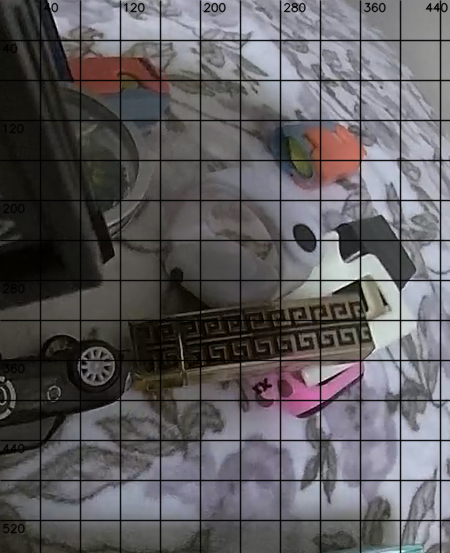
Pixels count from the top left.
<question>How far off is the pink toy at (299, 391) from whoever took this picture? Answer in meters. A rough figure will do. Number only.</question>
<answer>0.16</answer>
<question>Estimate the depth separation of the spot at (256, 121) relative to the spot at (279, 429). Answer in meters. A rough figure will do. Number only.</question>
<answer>0.10</answer>
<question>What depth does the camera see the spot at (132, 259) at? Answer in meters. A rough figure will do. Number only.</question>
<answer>0.17</answer>
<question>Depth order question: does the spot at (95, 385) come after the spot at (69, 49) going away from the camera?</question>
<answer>nope</answer>
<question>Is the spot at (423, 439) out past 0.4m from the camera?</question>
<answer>nope</answer>
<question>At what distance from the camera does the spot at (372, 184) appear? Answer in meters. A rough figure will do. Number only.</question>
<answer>0.31</answer>
